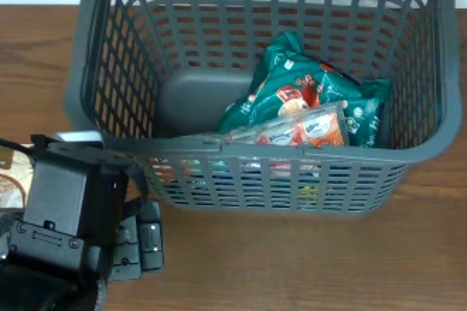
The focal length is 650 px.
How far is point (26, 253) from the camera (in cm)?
43.4
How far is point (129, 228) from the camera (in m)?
0.561
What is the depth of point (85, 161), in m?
0.422
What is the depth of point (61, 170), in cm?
41.8
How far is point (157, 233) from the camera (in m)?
0.588
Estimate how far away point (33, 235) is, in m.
0.430
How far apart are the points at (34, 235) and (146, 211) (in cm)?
16.3
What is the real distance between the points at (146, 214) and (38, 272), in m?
0.189
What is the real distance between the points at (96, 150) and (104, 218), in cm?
5.5
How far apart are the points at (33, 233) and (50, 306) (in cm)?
6.9
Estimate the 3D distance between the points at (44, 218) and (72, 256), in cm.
3.1
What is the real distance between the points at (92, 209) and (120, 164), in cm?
3.7
